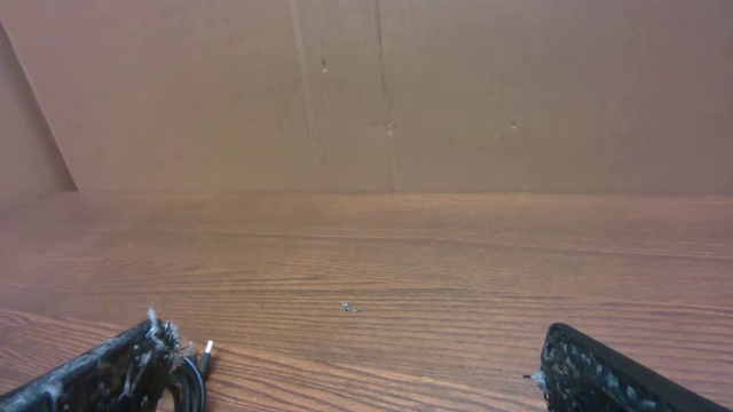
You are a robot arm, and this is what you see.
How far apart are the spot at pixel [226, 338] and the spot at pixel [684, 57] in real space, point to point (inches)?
Roughly 24.9 inches.
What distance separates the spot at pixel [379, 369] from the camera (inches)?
Around 12.4 inches.
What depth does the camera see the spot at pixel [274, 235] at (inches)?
22.3 inches.
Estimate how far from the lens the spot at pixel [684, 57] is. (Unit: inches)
18.1 inches.
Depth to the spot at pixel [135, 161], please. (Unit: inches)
The spot at pixel [135, 161] sits about 32.4 inches away.
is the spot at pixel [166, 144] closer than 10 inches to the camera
Nope
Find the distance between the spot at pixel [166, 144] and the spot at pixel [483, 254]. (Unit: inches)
The distance is about 26.4 inches.
